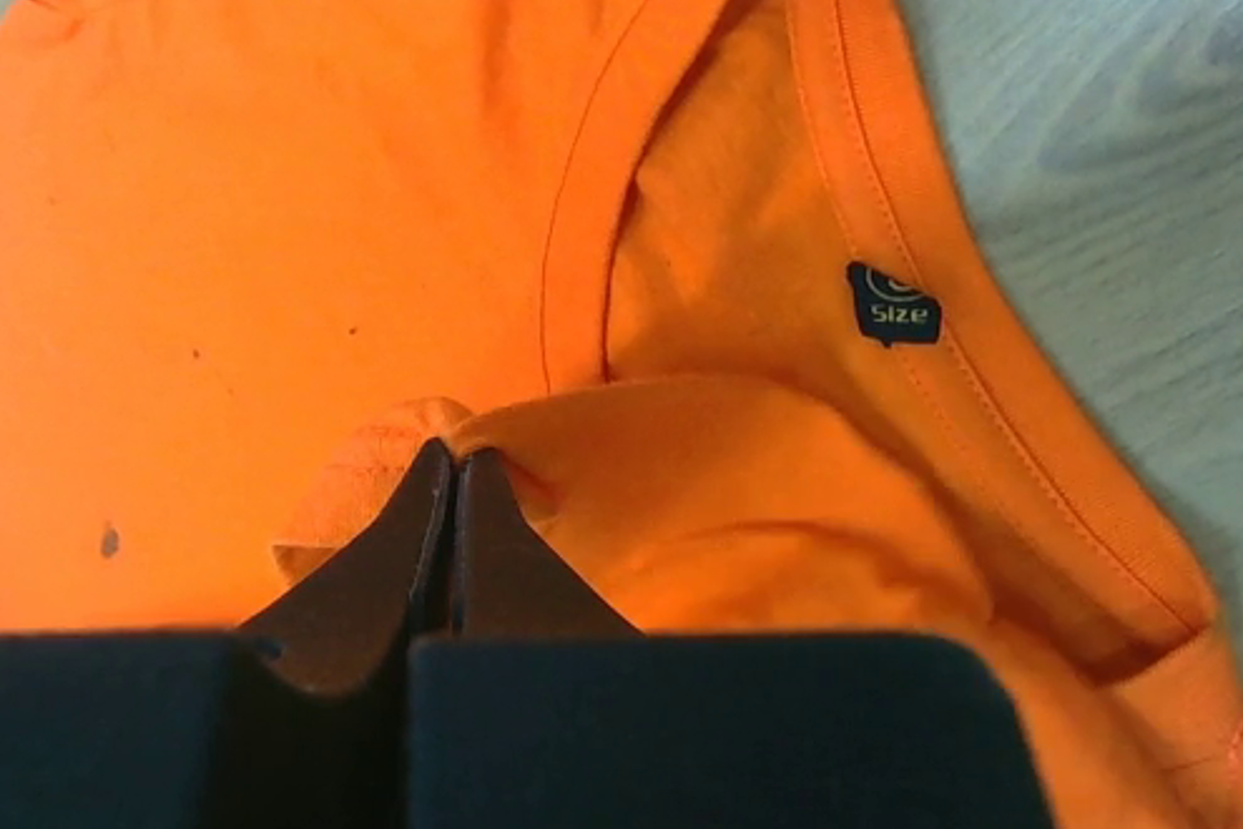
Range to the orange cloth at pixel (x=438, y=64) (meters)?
0.243 m

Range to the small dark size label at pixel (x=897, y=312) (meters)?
0.185 m

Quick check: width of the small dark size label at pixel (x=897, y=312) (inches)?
0.6 in

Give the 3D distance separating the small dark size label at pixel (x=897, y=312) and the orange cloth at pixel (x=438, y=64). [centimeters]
12.4 cm

